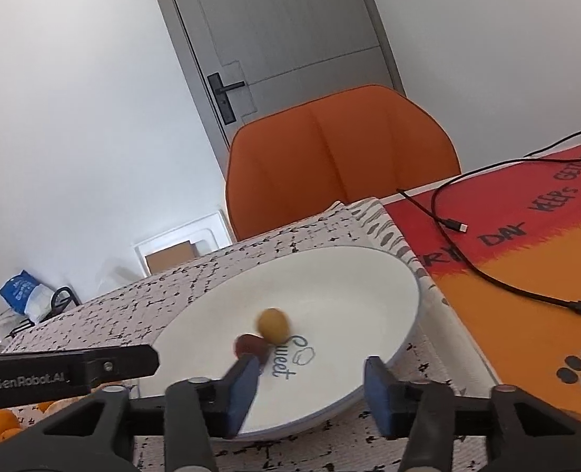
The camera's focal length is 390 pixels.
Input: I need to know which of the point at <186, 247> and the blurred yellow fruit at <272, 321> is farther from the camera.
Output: point at <186, 247>
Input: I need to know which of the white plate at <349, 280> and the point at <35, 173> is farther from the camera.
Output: point at <35, 173>
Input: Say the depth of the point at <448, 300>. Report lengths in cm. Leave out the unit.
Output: 28.2
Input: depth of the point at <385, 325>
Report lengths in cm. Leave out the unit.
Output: 24.4
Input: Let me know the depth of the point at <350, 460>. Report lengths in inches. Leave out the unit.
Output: 7.0
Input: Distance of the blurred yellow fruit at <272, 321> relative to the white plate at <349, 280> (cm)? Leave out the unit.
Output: 7.0
